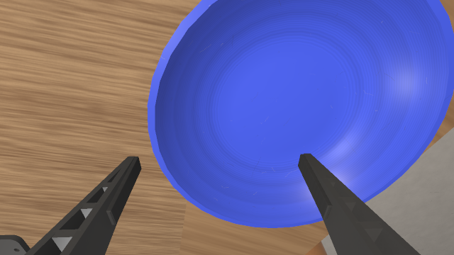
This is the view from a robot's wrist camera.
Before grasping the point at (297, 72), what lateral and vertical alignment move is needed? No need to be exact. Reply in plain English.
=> Correction is 2 inches to the right and 2 inches up.
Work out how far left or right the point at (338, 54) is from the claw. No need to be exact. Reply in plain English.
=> Roughly 2 inches to the right.
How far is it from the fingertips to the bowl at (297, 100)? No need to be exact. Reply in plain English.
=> 2 inches away.
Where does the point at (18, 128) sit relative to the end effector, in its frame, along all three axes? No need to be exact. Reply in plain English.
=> Approximately 4 inches to the left, 1 inch up and 1 inch forward.
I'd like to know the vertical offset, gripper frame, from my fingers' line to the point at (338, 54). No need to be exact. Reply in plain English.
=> You need 2 inches up.
